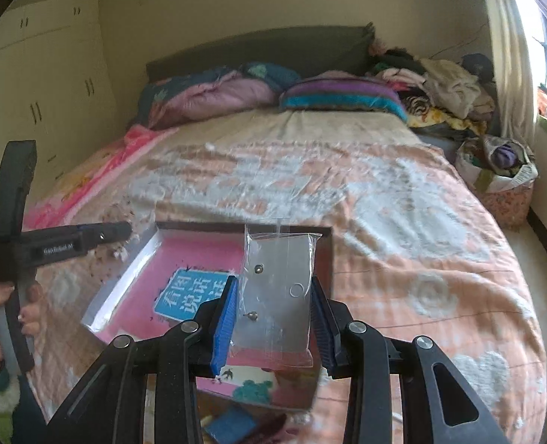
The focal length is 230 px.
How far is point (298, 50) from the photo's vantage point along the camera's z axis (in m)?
1.489

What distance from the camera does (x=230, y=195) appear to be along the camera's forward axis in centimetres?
47.0

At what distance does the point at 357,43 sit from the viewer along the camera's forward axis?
135.2cm

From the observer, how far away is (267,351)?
0.336ft

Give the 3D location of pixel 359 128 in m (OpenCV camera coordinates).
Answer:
(0.311, -0.344, 0.752)

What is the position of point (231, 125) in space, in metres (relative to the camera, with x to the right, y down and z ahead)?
(-0.193, -0.439, 0.976)

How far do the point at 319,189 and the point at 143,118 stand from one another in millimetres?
1285

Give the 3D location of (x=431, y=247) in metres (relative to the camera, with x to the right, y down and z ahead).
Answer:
(0.235, 0.037, 0.282)

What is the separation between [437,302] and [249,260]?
241 millimetres

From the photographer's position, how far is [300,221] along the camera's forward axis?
377mm

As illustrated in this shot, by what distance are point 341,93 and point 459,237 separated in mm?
910

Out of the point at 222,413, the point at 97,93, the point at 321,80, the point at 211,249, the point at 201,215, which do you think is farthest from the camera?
the point at 97,93

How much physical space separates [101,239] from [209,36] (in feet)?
7.676

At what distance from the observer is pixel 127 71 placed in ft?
6.010

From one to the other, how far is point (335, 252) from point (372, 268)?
0.059 metres

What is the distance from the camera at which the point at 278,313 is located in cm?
11.2

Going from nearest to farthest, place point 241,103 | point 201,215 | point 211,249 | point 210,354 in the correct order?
point 210,354 < point 211,249 < point 201,215 < point 241,103

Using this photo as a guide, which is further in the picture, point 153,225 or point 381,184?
point 381,184

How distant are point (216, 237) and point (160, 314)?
0.477ft

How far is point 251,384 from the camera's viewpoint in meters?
0.181

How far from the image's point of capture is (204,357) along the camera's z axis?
6.4cm

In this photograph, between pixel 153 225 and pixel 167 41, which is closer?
pixel 153 225

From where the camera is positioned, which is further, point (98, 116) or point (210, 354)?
point (98, 116)
